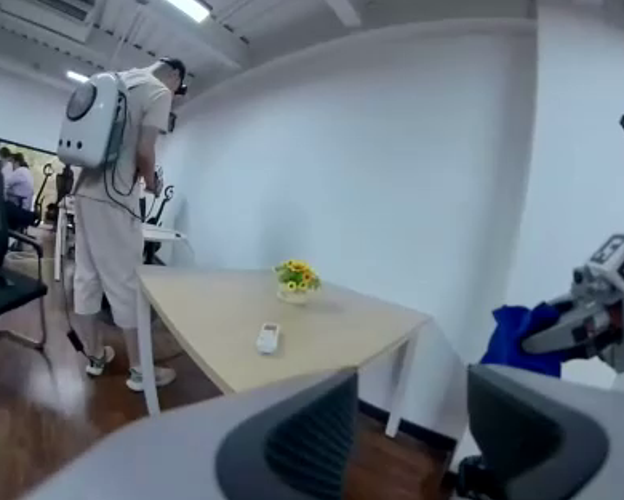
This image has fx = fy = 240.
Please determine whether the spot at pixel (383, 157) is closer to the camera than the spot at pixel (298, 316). nope
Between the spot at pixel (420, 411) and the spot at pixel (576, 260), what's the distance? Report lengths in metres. approximately 1.045 m
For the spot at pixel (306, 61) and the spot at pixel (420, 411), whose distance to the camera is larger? the spot at pixel (306, 61)
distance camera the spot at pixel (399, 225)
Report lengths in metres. approximately 1.184 m
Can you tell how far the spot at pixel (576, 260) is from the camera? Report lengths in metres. approximately 0.452 m
